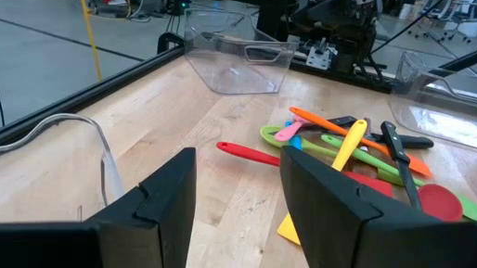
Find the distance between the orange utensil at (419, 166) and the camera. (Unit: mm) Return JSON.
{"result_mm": 415}
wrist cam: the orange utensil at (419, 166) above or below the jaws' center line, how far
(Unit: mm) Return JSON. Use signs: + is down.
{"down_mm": 168}
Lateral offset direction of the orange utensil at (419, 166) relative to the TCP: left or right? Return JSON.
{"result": "right"}
